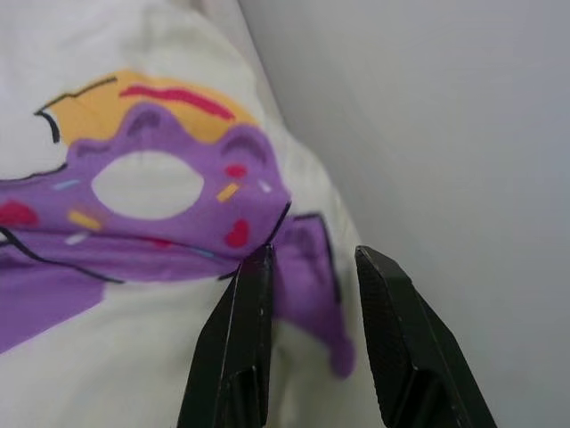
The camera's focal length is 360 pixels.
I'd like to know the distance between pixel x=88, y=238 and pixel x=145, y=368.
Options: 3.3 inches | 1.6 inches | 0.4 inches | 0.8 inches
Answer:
1.6 inches
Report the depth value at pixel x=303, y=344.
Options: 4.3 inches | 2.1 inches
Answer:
4.3 inches
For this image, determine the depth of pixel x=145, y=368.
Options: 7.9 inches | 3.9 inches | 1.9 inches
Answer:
3.9 inches
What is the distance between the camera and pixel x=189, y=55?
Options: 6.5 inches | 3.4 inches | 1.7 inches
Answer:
6.5 inches
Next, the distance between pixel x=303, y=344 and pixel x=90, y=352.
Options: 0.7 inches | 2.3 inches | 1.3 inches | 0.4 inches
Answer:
2.3 inches
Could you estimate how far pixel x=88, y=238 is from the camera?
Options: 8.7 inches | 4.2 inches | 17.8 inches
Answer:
4.2 inches
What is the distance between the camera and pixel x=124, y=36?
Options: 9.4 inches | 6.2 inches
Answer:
6.2 inches
